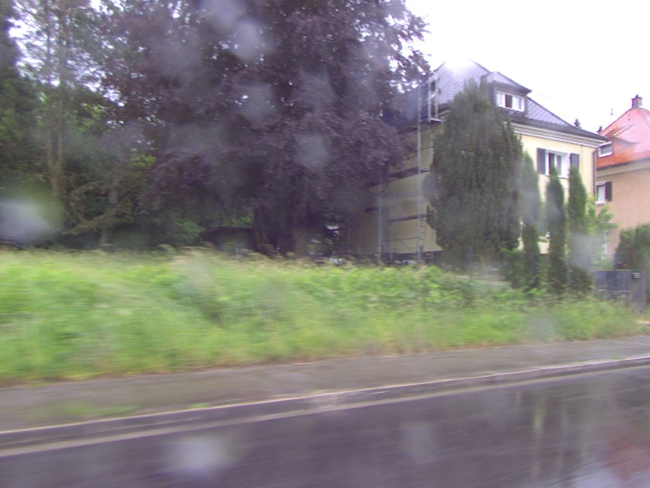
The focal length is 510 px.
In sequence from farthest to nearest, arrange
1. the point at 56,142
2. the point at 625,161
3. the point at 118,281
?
the point at 56,142 > the point at 625,161 > the point at 118,281

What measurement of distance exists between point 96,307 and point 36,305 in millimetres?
754

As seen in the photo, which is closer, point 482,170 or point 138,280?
point 138,280

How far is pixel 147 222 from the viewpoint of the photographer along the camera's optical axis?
44.7 m

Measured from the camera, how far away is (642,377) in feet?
51.7

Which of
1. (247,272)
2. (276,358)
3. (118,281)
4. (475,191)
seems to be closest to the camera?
(276,358)

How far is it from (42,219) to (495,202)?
33.9 m

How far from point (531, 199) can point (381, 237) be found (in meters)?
13.0

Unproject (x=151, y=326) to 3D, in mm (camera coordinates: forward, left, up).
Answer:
(7172, 2432, -1104)

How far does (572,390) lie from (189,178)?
1516cm

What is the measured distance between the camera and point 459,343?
9.37m

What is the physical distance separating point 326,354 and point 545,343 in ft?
15.7

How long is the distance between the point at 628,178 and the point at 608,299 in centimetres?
2481

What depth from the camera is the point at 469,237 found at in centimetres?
2007

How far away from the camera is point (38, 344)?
21.2 ft

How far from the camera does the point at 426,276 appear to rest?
14.4 meters

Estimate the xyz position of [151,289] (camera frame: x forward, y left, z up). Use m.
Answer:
(8.94, 3.02, -0.76)

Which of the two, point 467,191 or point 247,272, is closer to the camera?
point 247,272

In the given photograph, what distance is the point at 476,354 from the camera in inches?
322

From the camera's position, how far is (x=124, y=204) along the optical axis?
41.2 m

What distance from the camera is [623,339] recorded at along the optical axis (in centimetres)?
1040

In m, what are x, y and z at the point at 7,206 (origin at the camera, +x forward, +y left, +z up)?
(33.95, 20.88, 2.34)
